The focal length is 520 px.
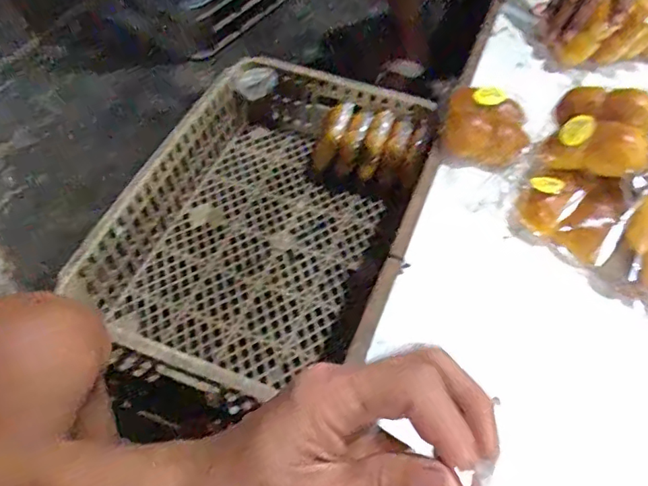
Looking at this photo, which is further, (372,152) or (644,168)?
(372,152)

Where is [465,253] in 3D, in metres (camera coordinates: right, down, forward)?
(0.152, 0.011, 0.563)

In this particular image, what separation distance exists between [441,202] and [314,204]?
0.388 m

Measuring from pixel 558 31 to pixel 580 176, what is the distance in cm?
28.6

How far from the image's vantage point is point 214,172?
957 millimetres

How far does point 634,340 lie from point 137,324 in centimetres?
65.7

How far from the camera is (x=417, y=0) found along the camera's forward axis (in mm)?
1130

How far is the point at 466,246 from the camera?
1.860 feet

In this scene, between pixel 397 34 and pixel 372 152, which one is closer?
pixel 372 152

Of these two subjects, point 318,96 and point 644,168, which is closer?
point 644,168

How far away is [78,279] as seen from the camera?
725 millimetres

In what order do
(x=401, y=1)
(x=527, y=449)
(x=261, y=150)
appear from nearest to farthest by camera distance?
(x=527, y=449) → (x=261, y=150) → (x=401, y=1)

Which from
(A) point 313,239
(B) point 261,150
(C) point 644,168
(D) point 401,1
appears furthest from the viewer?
(D) point 401,1

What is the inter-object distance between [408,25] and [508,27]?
42.3 cm

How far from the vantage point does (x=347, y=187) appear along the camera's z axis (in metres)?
0.946

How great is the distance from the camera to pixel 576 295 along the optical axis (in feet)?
1.768

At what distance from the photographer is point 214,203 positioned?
0.931 meters

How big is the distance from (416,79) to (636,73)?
464 mm

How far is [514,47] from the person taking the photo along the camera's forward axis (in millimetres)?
759

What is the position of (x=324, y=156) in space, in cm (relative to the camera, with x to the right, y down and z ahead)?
(0.1, -15.3, 92.7)

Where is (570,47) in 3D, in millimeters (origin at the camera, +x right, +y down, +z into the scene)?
(340, -270, 722)

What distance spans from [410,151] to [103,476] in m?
0.776

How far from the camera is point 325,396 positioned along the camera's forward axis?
0.198m
